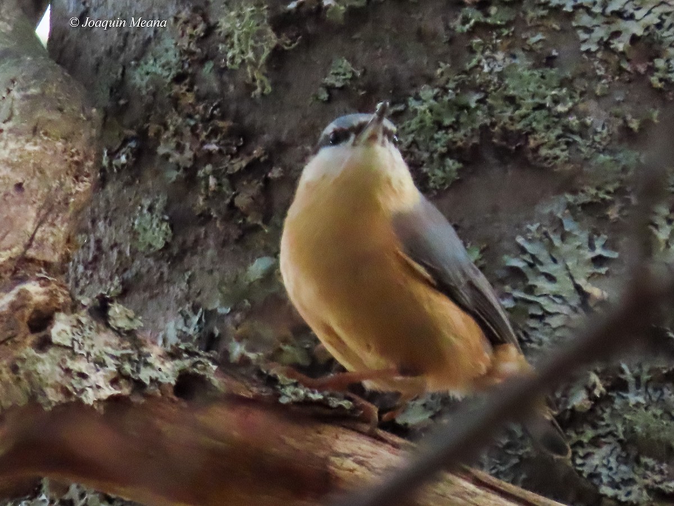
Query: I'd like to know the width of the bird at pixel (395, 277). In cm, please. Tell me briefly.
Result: Measured across, the bird at pixel (395, 277) comes to 5.2 centimetres.
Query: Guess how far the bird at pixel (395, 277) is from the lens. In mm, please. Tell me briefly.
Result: The bird at pixel (395, 277) appears at a camera distance of 298 millimetres.
